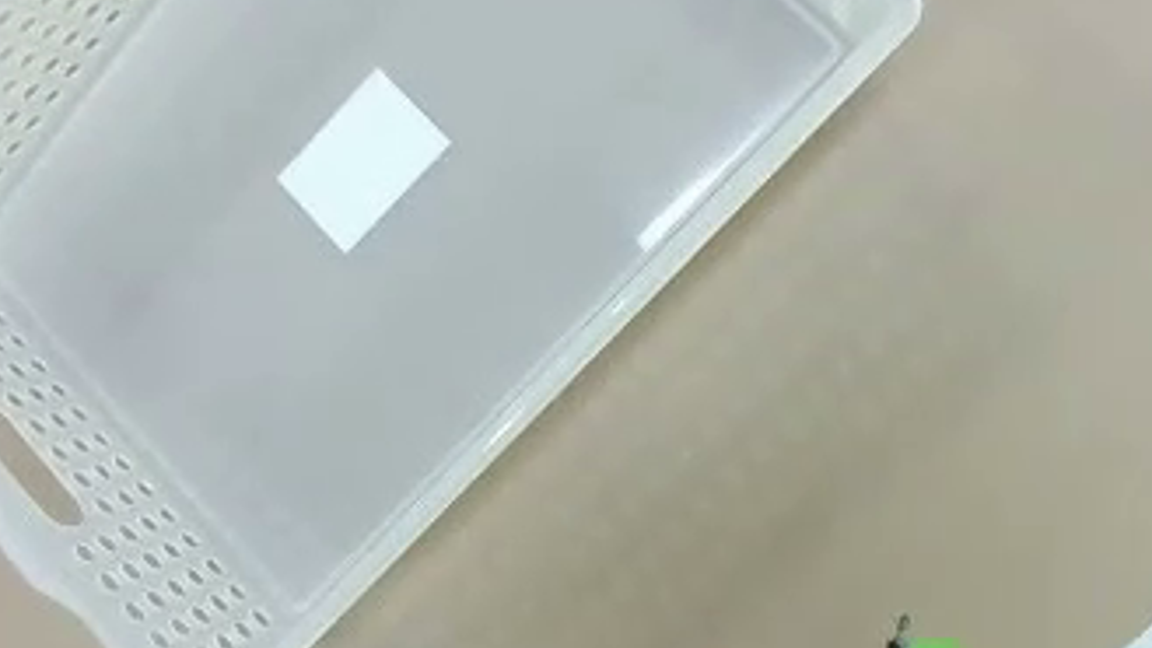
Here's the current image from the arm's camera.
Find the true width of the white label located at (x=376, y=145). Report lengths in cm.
Edge to edge, the white label located at (x=376, y=145) spans 4.9 cm.
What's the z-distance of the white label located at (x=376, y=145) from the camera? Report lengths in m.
Looking through the camera, the white label located at (x=376, y=145) is about 0.402 m away.
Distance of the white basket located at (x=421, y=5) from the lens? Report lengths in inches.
In camera coordinates, the white basket located at (x=421, y=5) has a depth of 15.5 in.
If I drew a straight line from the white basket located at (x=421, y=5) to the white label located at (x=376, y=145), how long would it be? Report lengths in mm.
As the crow flies, the white basket located at (x=421, y=5) to the white label located at (x=376, y=145) is 47 mm.
